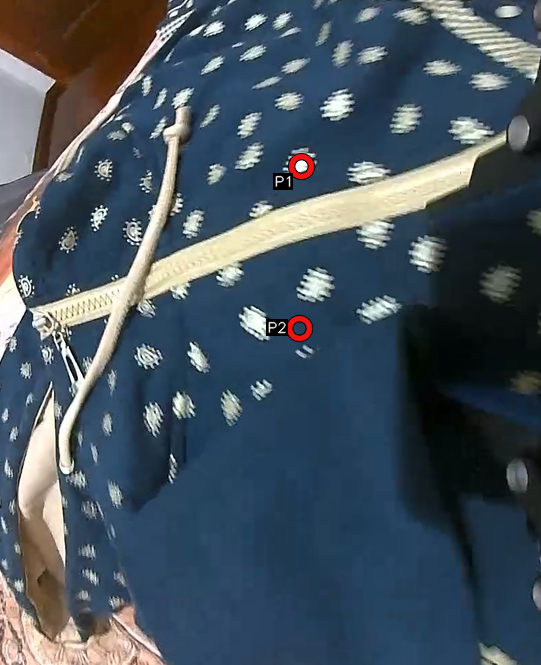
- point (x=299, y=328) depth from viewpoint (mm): 135
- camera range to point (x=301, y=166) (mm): 141
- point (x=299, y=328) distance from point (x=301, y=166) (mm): 58
